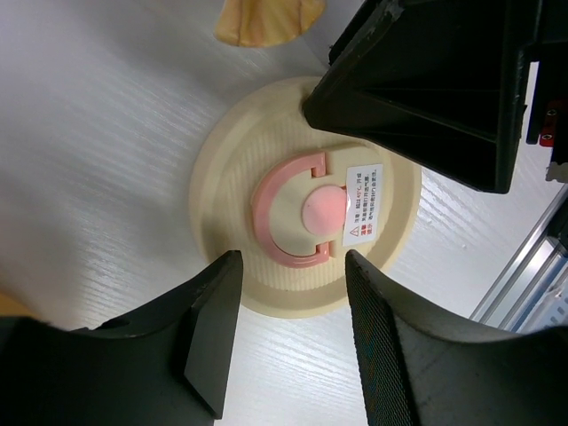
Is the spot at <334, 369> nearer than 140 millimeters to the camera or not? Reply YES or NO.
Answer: NO
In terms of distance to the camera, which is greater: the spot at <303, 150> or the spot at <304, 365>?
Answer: the spot at <304, 365>
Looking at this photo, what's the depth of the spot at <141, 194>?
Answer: 142 millimeters
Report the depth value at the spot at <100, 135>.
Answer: 129 millimeters
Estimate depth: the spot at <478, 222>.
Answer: 239 millimeters
